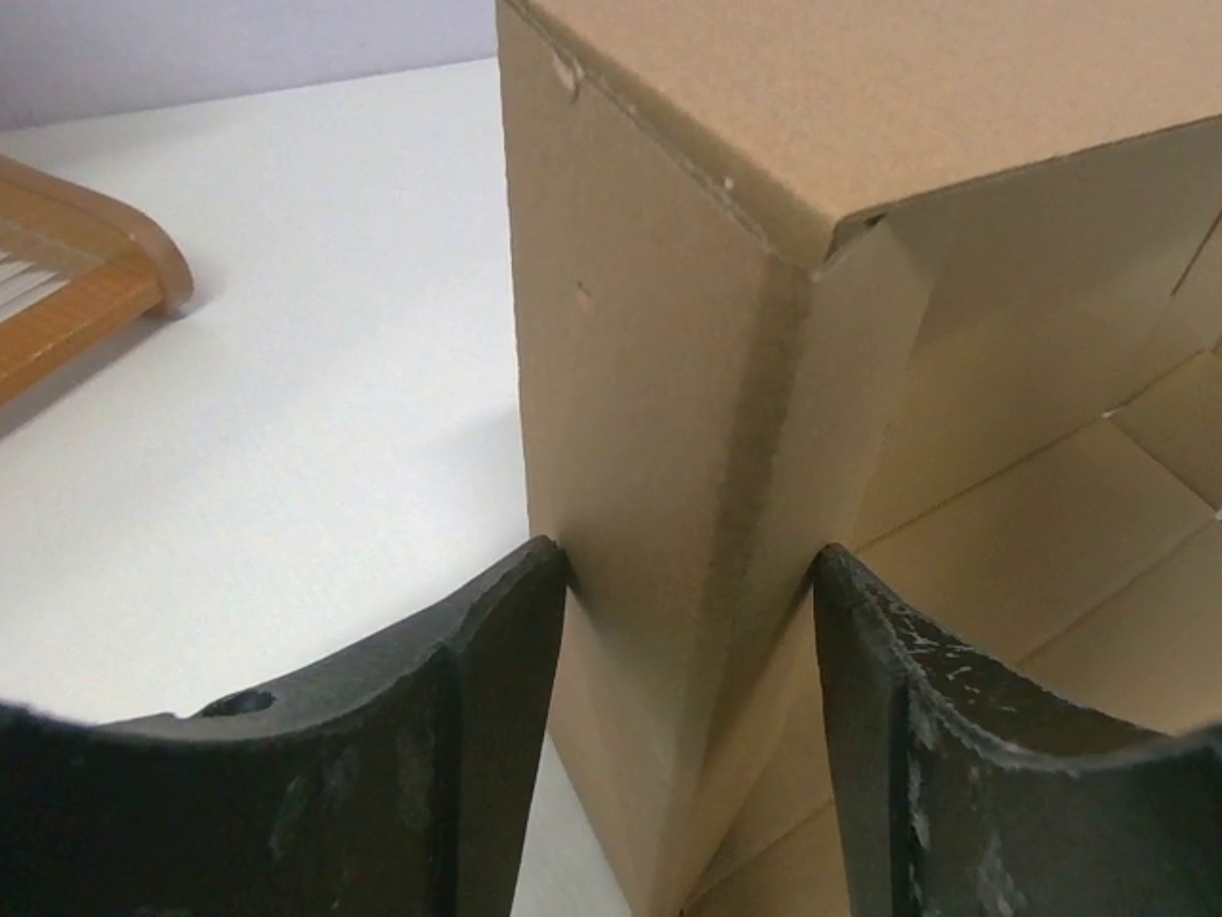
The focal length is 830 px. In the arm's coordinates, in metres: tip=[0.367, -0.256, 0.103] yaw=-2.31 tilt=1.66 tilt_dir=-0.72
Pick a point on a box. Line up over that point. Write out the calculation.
Box: at (676, 287)
Spot straight below the gripper: (685, 560)
Gap right in the picture ≈ -0.008 m
Gap up in the picture ≈ -0.015 m, after correcting for the viewing angle (in raw pixels, the point is above the landing spot)
Picture right, in the arm's axes = (cos(yaw), sin(yaw)) = (cos(-2.31), sin(-2.31)) = (-0.674, -0.739)
Picture up, in the arm's axes = (-sin(yaw), cos(yaw)) = (0.739, -0.674)
Move = gap right · picture right + gap up · picture up = -0.008 · (-0.674, -0.739) + (-0.015) · (0.739, -0.674) = (-0.006, 0.016) m
New position = tip + move = (0.367, -0.256) + (-0.006, 0.016) = (0.361, -0.240) m
Length of the move = √((-0.006)² + 0.016²) = 0.017 m
Lined up already (within 0.02 m)? 0.017 < 0.02, so yes
